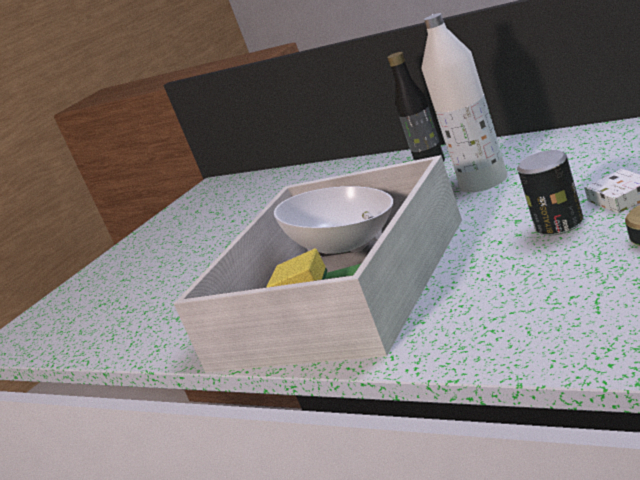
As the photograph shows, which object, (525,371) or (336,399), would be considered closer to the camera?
(525,371)

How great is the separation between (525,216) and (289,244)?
1.339ft

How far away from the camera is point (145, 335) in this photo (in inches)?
63.21

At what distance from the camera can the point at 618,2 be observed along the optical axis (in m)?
1.63

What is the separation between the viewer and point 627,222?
4.218 ft

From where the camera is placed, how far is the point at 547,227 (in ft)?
4.59

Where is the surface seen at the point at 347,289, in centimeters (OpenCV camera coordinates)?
(3.6, 6.4, 122.7)

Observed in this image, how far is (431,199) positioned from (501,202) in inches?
6.89

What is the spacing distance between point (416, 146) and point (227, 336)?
2.217 ft

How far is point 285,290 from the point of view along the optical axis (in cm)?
126.7

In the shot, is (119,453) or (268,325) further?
(268,325)

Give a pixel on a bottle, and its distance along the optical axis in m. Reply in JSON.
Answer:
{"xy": [414, 112], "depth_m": 1.818}

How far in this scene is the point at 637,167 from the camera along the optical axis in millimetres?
1520

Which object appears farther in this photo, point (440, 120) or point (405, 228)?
point (440, 120)

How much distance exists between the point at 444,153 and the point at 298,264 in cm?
65.2

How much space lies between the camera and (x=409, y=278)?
1.35 meters

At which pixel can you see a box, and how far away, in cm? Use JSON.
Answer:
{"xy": [615, 191], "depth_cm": 140.6}

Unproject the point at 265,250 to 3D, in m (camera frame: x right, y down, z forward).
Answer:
(-0.091, 0.018, 1.572)

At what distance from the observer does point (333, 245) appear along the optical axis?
1.45 m
